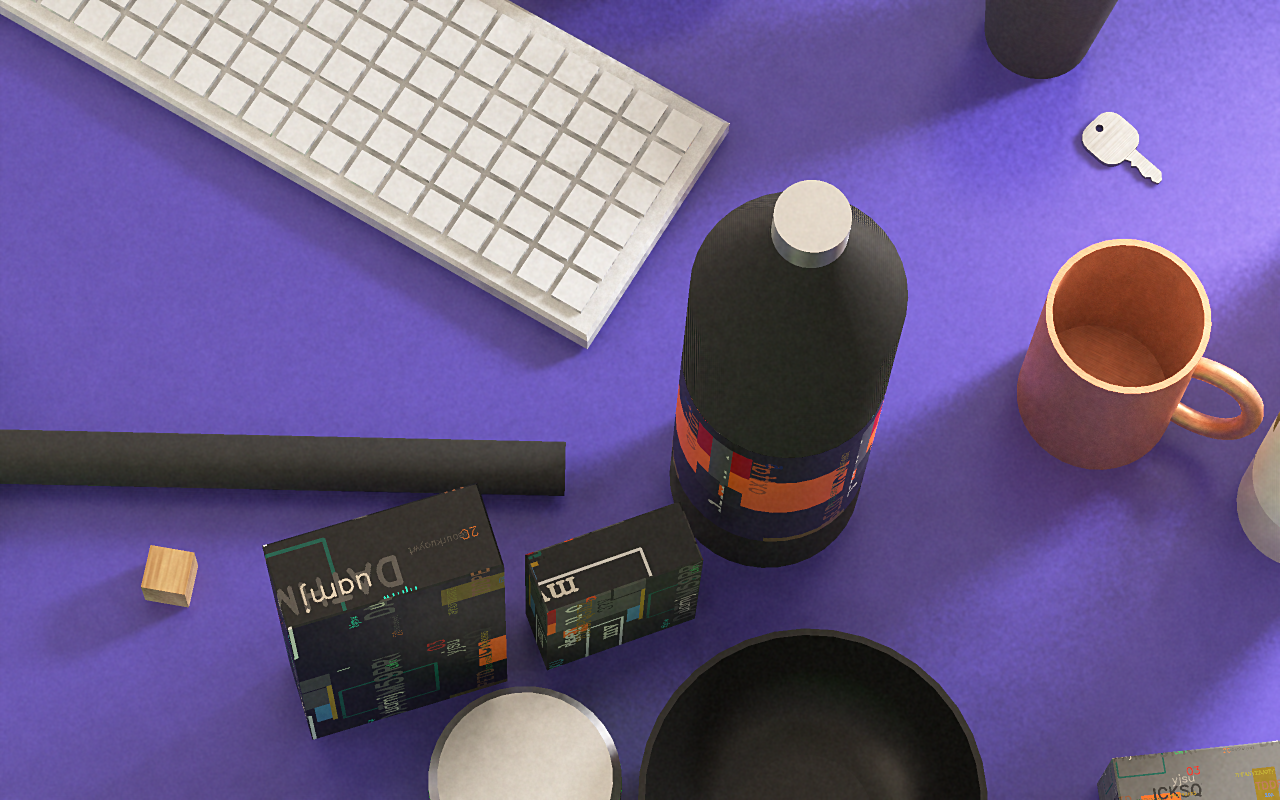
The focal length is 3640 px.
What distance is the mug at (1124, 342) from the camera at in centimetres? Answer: 170
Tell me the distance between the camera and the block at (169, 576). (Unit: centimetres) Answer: 163
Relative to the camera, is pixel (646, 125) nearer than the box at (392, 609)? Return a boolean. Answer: False
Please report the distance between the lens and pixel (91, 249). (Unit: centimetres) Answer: 171
